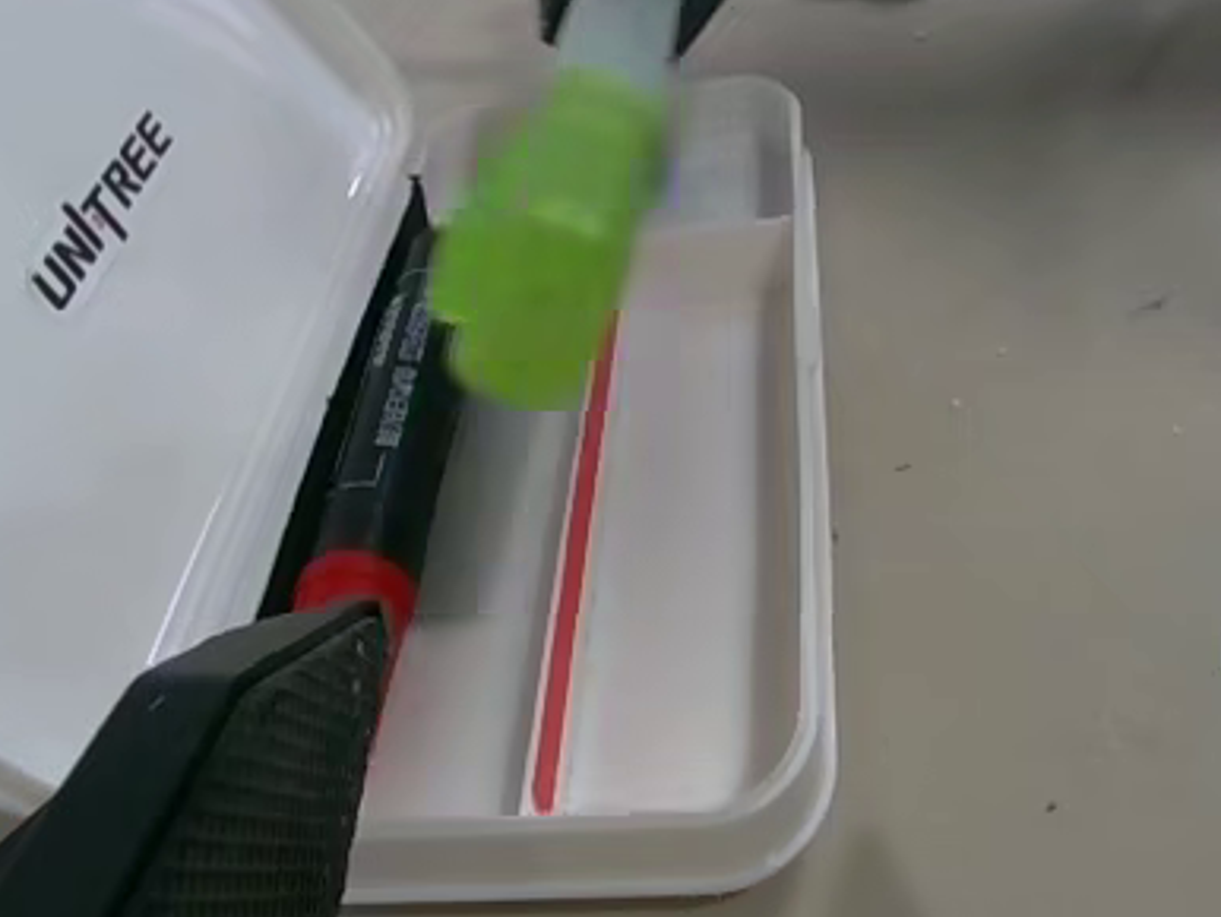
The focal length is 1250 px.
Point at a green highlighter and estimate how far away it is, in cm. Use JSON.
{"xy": [536, 245], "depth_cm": 13.6}
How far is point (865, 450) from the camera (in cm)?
22.6
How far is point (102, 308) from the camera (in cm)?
20.1
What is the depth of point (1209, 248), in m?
0.255
